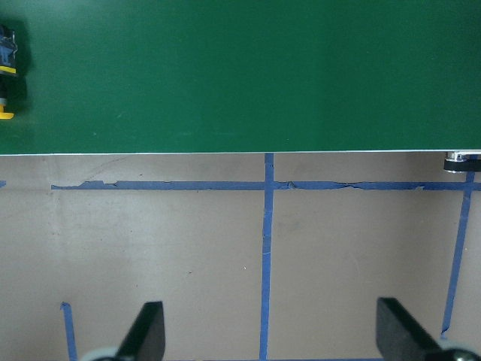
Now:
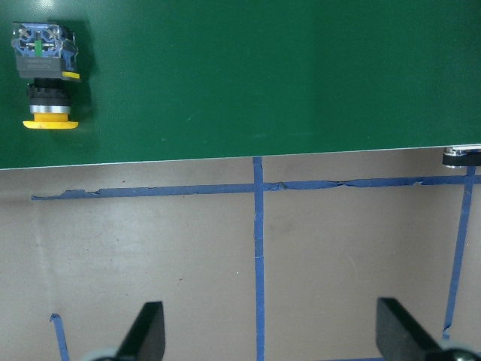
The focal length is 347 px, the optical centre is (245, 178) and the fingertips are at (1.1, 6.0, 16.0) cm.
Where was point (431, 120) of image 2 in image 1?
[433, 124]
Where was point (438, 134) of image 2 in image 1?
[440, 138]
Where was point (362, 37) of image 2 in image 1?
[369, 41]
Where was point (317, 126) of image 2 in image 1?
[324, 125]
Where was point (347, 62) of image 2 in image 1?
[354, 65]
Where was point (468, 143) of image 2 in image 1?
[467, 148]
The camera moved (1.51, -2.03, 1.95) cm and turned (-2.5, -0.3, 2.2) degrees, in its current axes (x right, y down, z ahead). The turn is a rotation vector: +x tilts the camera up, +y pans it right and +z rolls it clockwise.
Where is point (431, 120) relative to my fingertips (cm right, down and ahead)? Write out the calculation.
Same point in image 1: (433, 124)
Lens distortion: small
Corrected for the turn = (433, 124) rotated by (2.5, 0.3, -2.2) degrees = (434, 101)
Parallax in y = 101 - 120 = -19 px
Pixels from centre = 101 - 178 = -77 px
Depth = (focal length · move down - pixels from centre · move ahead) / parallax = (347 · (-2.03) - (-77) · 1.95) / (-19) = (-704.41 - (-150.15)) / (-19) = -554.26 / (-19) = 29.2 cm
Right of the camera = (x - centre x) · depth / focal length = (431 - 245) · 29.2 / 347 = 15.7 cm
Down from the camera = (y - centre y) · depth / focal length = (120 - 178) · 29.2 / 347 = -4.9 cm
From the fingertips = (right, down, depth) - fingertips = (15.7, -4.9, 29.2) - (1.1, 6.0, 16.0) = (14.6, -10.9, 13.2) cm
If I closed now, would that point be between the fingertips? no
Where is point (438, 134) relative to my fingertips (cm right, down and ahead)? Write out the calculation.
Same point in image 1: (440, 138)
Lens distortion: small
Corrected for the turn = (440, 138) rotated by (2.5, 0.3, -2.2) degrees = (442, 115)
Parallax in y = 115 - 134 = -19 px
Pixels from centre = 115 - 178 = -63 px
Depth = (focal length · move down - pixels from centre · move ahead) / parallax = (347 · (-2.03) - (-63) · 1.95) / (-19) = (-704.41 - (-122.85)) / (-19) = -581.56 / (-19) = 30.6 cm
Right of the camera = (x - centre x) · depth / focal length = (438 - 245) · 30.6 / 347 = 17.0 cm
Down from the camera = (y - centre y) · depth / focal length = (134 - 178) · 30.6 / 347 = -3.9 cm
From the fingertips = (right, down, depth) - fingertips = (17.0, -3.9, 30.6) - (1.1, 6.0, 16.0) = (15.9, -9.9, 14.6) cm
If I closed now, would that point be between the fingertips? no
